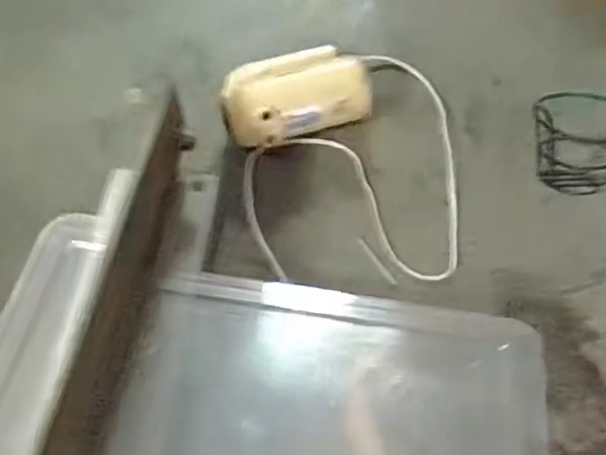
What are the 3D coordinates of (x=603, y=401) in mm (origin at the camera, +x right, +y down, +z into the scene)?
(276, 160, 576)

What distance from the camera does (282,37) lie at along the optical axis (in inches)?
32.72

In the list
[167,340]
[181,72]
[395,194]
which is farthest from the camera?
[181,72]

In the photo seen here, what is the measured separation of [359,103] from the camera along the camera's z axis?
2.358 ft

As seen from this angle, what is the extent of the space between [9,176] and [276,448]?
17.54 inches

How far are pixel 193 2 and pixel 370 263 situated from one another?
0.442 meters

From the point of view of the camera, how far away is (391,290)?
2.079ft

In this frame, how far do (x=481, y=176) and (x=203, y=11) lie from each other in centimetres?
41.4

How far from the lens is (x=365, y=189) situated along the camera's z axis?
69.8cm

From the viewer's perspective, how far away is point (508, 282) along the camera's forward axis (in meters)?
0.633

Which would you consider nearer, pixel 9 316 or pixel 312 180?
pixel 9 316

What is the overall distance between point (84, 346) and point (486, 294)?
38.6cm

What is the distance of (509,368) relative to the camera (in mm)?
512

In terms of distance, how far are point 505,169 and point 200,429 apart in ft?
1.399

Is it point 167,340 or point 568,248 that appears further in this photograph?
point 568,248

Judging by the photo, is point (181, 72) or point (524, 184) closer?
point (524, 184)

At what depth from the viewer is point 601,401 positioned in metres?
0.575

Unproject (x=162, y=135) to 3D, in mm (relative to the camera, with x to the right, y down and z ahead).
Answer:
(-132, -86, 586)

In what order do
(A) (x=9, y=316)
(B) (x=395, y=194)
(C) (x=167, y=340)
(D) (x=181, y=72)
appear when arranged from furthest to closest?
(D) (x=181, y=72) → (B) (x=395, y=194) → (C) (x=167, y=340) → (A) (x=9, y=316)

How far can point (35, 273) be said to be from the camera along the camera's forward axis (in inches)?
21.27

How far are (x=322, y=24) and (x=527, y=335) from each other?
50.3 centimetres

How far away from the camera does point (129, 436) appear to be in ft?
1.803

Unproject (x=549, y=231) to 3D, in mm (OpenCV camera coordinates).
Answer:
(261, 4, 662)
